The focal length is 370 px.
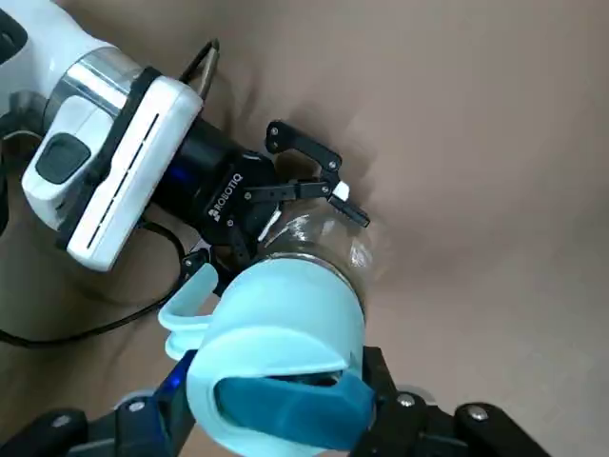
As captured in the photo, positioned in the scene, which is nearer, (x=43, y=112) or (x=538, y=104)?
(x=43, y=112)

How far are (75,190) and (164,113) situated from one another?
87 mm

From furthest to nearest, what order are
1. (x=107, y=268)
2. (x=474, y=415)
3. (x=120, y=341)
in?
(x=120, y=341), (x=107, y=268), (x=474, y=415)

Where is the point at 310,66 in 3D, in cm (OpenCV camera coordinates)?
(0.4, -13.3, 29.7)

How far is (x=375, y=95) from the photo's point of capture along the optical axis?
0.294 metres

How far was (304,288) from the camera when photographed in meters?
0.135

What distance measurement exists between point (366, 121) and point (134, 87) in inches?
7.06

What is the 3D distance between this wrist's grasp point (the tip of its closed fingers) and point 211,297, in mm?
158

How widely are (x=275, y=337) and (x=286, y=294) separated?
0.067 feet

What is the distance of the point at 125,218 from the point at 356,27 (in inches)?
8.80

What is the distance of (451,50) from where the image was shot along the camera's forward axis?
0.922ft

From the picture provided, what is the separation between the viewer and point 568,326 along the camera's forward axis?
0.996 feet

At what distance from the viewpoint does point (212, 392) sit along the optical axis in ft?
0.376

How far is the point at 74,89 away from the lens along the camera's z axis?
0.227m

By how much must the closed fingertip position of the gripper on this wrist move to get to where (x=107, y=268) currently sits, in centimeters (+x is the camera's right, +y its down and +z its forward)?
(-10.8, -3.2, 5.9)

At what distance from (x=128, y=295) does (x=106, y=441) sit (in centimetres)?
28.6

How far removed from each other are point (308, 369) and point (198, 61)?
281mm

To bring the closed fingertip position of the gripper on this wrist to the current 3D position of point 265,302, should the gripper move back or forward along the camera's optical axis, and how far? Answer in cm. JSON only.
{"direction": "back", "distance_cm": 3.0}

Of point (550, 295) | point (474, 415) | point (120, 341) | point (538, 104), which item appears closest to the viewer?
point (474, 415)

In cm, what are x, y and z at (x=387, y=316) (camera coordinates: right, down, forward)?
(7.2, 7.6, 32.2)

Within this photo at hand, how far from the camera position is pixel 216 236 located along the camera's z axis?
0.288 metres

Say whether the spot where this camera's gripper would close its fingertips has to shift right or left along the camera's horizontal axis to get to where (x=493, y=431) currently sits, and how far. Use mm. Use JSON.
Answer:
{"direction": "right", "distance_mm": 55}

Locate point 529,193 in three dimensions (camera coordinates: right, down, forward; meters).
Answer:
(0.178, -0.029, 0.291)

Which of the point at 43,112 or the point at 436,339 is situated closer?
the point at 43,112

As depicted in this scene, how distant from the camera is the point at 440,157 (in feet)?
0.968

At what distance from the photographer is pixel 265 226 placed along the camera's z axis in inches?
11.32

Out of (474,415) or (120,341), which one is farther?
(120,341)
